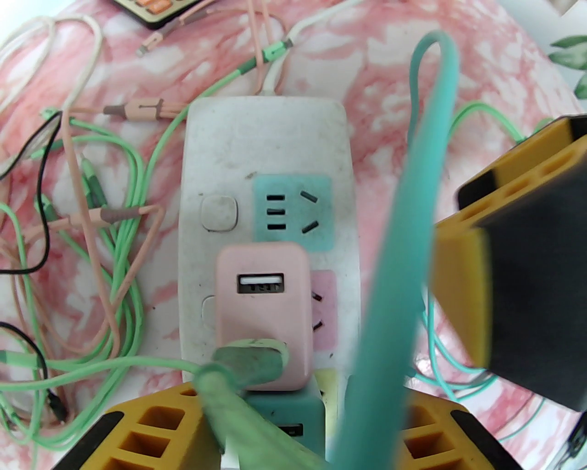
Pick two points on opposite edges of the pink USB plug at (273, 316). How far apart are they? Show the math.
True size ≈ 2.5 cm
Opposite edges: (215, 318), (312, 315)
Size in the image = √((312 − 215)² + (318 − 315)²) = 97 px
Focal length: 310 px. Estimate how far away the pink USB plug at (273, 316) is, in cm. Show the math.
Depth = focal length × true size / size in the image = 310 × 2.5 / 97 = 8.0 cm
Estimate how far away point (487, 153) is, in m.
0.18
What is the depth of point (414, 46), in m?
0.20
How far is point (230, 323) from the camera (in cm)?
7.7
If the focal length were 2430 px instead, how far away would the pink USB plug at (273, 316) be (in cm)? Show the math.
Depth = focal length × true size / size in the image = 2430 × 2.5 / 97 = 62.6 cm
